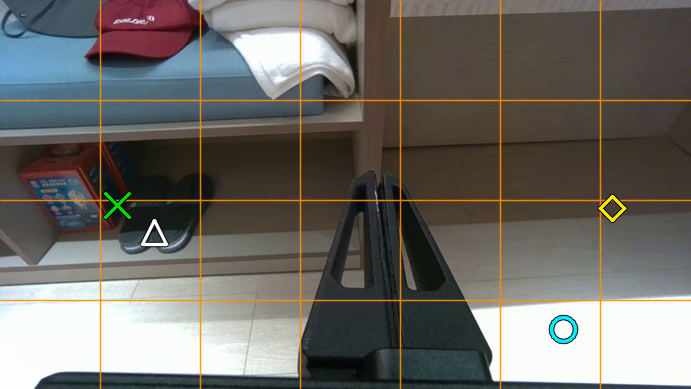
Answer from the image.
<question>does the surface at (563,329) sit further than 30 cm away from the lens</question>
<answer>Yes</answer>
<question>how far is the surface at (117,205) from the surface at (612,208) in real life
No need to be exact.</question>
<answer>140 cm</answer>
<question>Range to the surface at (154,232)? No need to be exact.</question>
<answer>87 cm</answer>
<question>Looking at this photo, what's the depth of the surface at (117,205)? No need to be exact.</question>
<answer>93 cm</answer>
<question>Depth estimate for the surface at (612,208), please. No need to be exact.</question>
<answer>104 cm</answer>
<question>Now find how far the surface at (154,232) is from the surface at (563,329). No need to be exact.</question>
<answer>98 cm</answer>
